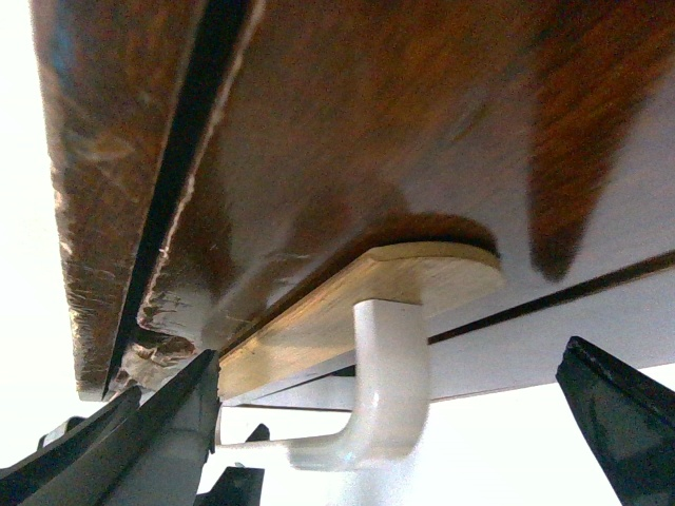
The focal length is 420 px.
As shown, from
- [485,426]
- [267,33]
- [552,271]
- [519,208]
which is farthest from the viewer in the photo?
[485,426]

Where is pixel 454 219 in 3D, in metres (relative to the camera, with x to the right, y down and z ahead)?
(0.017, -0.006, 0.062)

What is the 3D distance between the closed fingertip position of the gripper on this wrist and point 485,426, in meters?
0.19

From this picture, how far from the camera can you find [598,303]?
10.0 cm

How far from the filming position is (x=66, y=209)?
6.5cm

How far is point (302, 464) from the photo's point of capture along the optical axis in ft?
0.33

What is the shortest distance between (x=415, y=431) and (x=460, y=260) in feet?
0.10

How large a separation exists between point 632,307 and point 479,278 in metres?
0.06

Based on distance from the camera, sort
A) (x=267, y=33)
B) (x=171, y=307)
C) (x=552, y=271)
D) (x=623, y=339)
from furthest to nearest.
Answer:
(x=623, y=339), (x=171, y=307), (x=552, y=271), (x=267, y=33)

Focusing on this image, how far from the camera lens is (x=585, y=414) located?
0.302 ft

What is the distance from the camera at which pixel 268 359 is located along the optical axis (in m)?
0.14

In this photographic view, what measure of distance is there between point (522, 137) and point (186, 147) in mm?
40

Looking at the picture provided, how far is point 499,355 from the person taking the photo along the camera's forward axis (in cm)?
15.7

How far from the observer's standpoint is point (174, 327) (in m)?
0.12

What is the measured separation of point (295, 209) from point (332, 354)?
0.255 feet

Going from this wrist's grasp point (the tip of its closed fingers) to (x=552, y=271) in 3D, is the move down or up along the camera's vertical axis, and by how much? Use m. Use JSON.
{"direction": "up", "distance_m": 0.020}

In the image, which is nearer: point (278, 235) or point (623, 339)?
point (278, 235)

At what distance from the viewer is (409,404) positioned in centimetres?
7.2

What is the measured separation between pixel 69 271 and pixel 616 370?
0.11m

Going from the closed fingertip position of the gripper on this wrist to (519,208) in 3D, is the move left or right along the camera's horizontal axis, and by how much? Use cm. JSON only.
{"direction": "right", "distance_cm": 1.8}

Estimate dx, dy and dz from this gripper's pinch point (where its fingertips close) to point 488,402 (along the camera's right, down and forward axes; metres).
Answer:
(0.083, 0.064, 0.151)

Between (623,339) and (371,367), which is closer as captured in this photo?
(371,367)

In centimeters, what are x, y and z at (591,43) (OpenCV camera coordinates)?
(2.2, -1.9, 3.7)

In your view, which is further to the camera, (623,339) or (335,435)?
(623,339)

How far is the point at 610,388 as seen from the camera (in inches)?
3.29

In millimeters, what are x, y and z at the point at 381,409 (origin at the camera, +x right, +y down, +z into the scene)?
(7, 25, 70)

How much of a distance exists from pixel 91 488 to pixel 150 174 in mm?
46
